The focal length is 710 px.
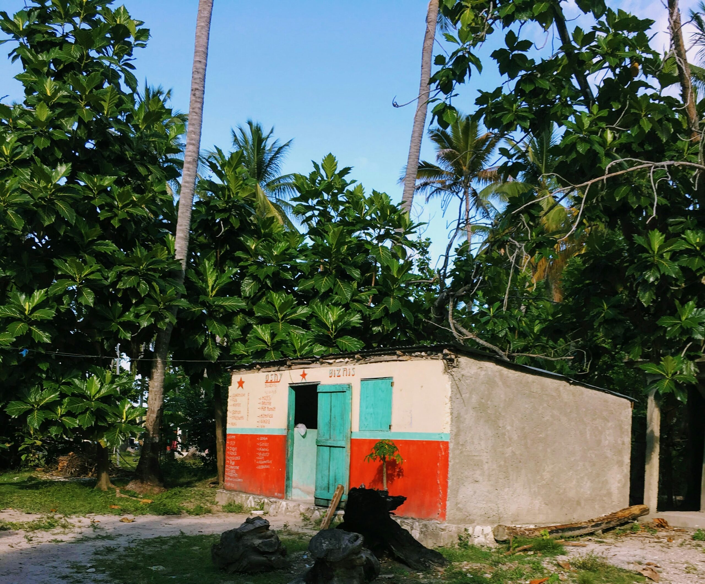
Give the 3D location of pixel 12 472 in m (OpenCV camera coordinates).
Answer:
(-8.44, 4.48, 17.55)

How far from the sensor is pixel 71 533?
998 cm

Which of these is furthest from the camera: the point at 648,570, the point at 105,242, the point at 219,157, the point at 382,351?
the point at 219,157

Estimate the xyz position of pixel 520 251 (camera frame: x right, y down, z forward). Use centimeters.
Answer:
(251, -60, 1053)

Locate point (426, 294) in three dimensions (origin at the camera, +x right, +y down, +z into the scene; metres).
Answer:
(1.76, 0.07, 16.86)

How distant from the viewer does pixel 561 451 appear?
34.1 ft

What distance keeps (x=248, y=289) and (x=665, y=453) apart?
9448 mm

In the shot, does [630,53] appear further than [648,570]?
Yes

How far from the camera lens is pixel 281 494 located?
12000 mm

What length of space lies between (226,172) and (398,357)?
7.72 m

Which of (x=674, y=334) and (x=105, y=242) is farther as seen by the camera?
(x=105, y=242)

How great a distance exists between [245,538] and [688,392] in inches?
392

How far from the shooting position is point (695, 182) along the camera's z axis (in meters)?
11.7

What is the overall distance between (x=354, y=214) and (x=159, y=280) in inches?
183

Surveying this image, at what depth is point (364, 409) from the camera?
413 inches

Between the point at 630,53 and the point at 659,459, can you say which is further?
the point at 659,459

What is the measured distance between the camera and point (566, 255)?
25.9 m

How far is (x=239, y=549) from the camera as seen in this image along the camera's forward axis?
24.9 ft

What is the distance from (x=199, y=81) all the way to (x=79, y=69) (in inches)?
92.8

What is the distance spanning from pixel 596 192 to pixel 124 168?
9.34 meters

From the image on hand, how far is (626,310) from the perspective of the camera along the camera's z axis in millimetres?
12523

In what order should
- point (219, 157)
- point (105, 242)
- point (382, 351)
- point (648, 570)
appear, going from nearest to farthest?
1. point (648, 570)
2. point (382, 351)
3. point (105, 242)
4. point (219, 157)

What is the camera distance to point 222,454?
1612 cm
